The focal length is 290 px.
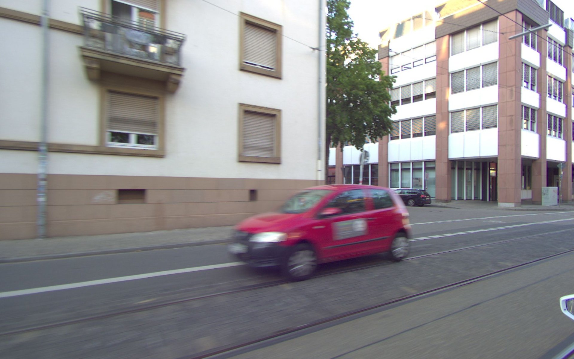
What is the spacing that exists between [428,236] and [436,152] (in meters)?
21.0

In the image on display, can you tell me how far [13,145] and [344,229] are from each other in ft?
27.8

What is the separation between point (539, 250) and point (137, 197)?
10.9m

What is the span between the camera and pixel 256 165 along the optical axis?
11.1 meters

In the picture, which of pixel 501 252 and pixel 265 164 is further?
pixel 265 164

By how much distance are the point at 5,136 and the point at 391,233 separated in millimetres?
9586

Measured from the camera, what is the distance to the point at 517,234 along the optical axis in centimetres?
903

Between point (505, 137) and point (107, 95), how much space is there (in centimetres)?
2646

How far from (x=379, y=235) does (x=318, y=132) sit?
742 cm

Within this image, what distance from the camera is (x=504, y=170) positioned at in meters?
23.0

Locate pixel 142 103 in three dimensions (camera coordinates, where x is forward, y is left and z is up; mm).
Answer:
(9232, 4610, 2356)

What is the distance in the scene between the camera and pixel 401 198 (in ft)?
20.3

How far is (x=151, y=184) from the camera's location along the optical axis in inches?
363

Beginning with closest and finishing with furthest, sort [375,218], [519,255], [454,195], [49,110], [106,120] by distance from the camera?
[375,218] → [519,255] → [49,110] → [106,120] → [454,195]

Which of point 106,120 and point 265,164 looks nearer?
point 106,120

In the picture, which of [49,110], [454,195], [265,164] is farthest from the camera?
[454,195]

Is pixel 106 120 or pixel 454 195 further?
pixel 454 195

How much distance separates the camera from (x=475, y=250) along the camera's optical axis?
6.74m

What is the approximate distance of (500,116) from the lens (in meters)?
23.2

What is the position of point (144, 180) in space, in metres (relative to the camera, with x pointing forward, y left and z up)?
(9.10, 4.48, 0.04)

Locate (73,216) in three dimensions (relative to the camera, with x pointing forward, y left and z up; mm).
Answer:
(8212, 6022, -940)

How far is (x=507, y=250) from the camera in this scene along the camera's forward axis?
22.0ft

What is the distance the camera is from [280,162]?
38.1 ft
